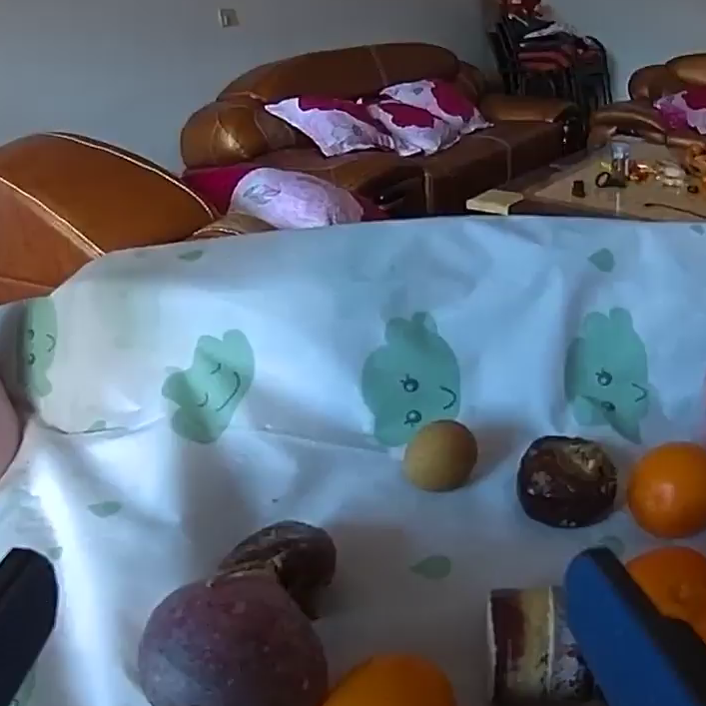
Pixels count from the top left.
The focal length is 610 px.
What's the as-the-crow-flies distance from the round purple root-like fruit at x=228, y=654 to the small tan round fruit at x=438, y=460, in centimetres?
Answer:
I'd say 12.1cm.
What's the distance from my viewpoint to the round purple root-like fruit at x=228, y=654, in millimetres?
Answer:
The camera is 129mm from the round purple root-like fruit at x=228, y=654.
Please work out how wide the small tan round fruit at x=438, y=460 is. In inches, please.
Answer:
1.1in, roughly.
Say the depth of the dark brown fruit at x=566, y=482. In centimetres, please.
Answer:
19.9cm.
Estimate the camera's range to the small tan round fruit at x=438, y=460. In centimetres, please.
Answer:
It's roughly 22.5cm from the lens.
